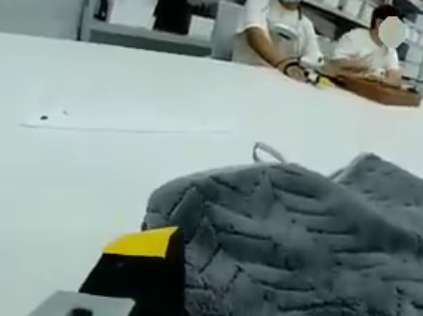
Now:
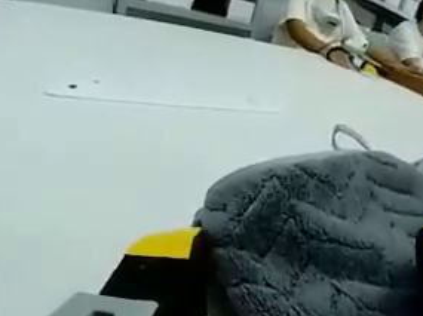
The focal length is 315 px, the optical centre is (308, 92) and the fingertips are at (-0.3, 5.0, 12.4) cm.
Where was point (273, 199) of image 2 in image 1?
[192, 202]
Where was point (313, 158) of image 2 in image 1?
[230, 170]
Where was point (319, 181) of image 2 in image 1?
[230, 188]
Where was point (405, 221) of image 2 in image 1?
[306, 219]
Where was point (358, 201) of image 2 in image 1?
[262, 203]
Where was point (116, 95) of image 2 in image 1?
[83, 124]
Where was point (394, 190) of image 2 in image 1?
[297, 194]
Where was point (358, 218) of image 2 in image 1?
[263, 216]
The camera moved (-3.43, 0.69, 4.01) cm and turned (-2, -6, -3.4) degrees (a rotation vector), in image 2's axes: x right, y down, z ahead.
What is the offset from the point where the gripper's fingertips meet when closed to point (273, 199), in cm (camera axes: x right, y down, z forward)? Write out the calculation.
Match in image 1: (192, 202)
Lens distortion: too large to triangulate
Estimated depth: about 11.9 cm
Right of the camera: about -1.4 cm
Down from the camera: about 4.2 cm
From the fingertips = (right, down, depth) - fingertips = (-1.4, 4.2, 11.9) - (-0.3, 5.0, 12.4) = (-1.1, -0.8, -0.5) cm
Between the fingers? yes
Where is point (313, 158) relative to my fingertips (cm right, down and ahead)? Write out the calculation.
Match in image 1: (230, 170)
Lens distortion: too large to triangulate
Estimated depth: about 14.6 cm
Right of the camera = (x - centre x) * depth / focal length = (313 - 308) * 14.6 / 315 = 0.2 cm
Down from the camera = (y - centre y) * depth / focal length = (158 - 92) * 14.6 / 315 = 3.1 cm
From the fingertips = (right, down, depth) - fingertips = (0.2, 3.1, 14.6) - (-0.3, 5.0, 12.4) = (0.5, -1.9, 2.2) cm
Between the fingers? no
